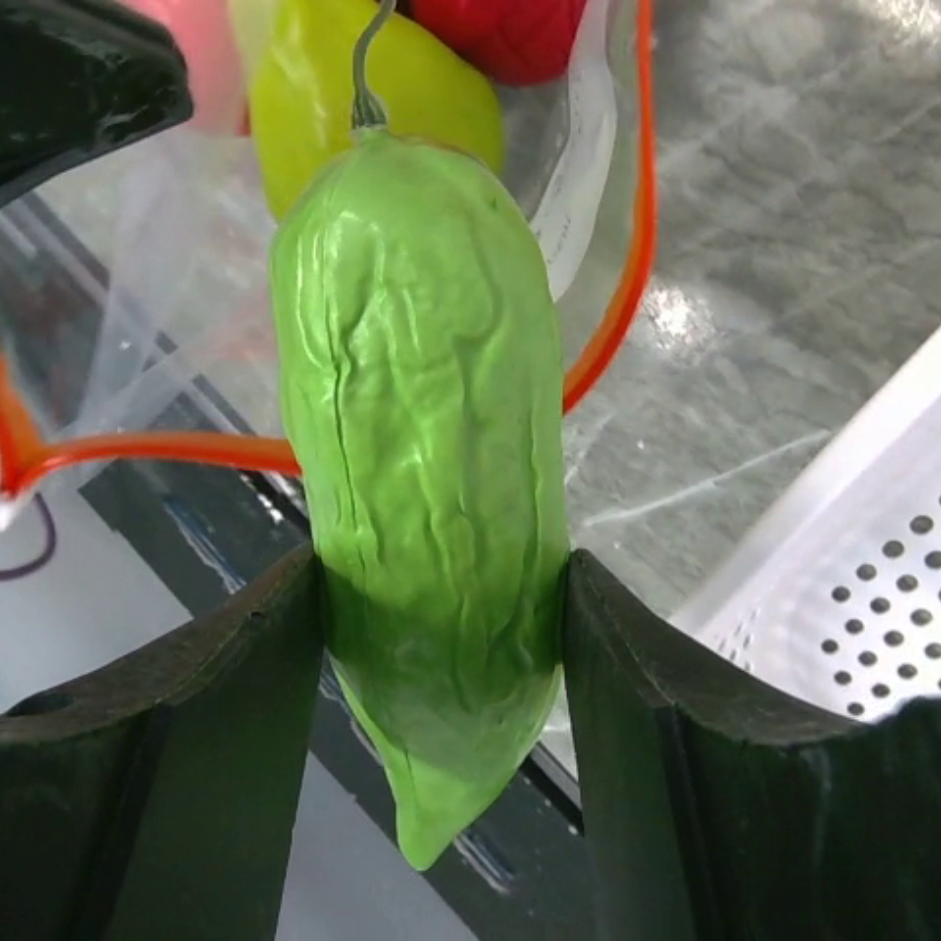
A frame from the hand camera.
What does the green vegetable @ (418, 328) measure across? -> The true width of the green vegetable @ (418, 328) is 40 mm.
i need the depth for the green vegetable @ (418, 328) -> The depth of the green vegetable @ (418, 328) is 105 mm.
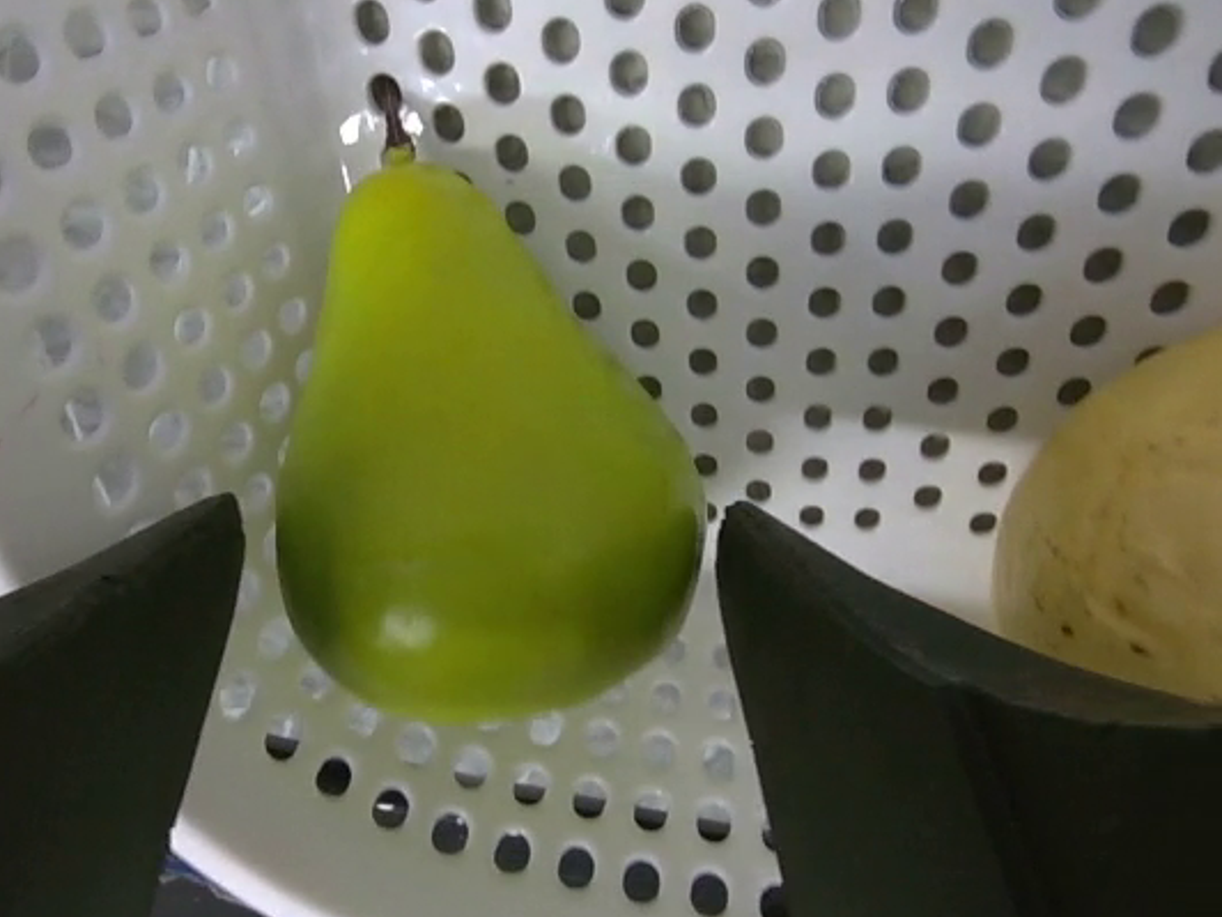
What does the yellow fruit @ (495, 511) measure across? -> The true width of the yellow fruit @ (495, 511) is 60 mm.
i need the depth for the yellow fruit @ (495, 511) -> The depth of the yellow fruit @ (495, 511) is 117 mm.
